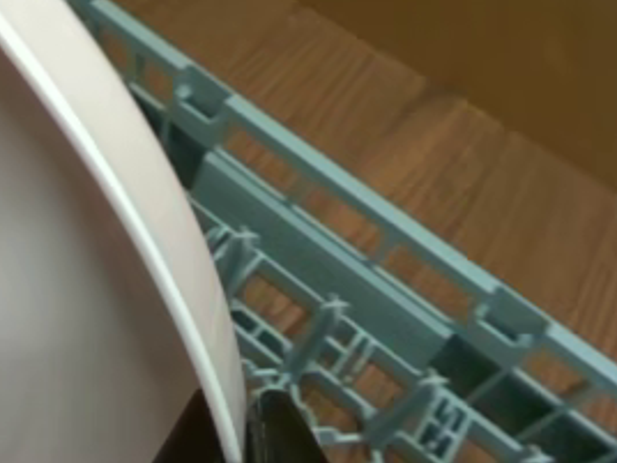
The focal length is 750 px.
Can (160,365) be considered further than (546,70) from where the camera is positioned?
No

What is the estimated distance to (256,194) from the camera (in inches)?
15.85

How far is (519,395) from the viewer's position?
15.59 inches

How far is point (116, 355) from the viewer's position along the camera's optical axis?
109 millimetres

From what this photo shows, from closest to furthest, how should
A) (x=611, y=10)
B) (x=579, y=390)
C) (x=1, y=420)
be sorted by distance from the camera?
1. (x=1, y=420)
2. (x=579, y=390)
3. (x=611, y=10)

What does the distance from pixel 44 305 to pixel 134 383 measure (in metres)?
0.018

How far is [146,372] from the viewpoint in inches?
4.23

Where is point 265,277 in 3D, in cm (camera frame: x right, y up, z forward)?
(-2.6, -2.6, 44.1)

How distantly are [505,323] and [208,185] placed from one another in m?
0.171

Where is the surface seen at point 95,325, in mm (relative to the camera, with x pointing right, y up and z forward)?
(-31, -14, 108)

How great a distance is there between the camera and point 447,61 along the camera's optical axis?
569 mm

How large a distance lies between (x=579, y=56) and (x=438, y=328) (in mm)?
242

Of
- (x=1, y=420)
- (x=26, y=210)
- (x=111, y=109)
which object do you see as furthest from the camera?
(x=1, y=420)

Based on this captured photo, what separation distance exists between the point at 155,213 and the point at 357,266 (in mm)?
325

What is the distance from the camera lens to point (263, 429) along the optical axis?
0.269ft

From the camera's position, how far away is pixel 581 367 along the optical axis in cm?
35.8

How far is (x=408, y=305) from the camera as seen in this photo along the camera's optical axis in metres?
0.392

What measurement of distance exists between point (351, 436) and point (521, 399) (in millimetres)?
88

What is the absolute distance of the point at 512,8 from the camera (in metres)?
0.516

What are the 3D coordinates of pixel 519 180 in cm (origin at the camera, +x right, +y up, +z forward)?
(15.0, 3.8, 55.5)

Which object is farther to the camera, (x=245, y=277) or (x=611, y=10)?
(x=611, y=10)

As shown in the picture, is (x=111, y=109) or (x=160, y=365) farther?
(x=160, y=365)

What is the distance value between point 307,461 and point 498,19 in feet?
1.642
